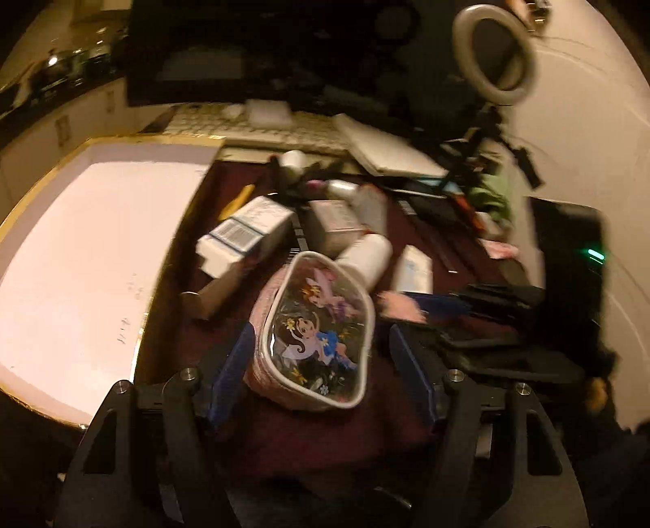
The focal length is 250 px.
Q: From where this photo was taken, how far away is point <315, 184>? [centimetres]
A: It's 24.1 cm away.
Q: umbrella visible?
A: No
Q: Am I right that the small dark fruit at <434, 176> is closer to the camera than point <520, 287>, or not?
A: I'd need a view that shows the small dark fruit, and this one doesn't.
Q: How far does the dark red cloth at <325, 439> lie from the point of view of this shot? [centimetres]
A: It's 12.6 cm away.
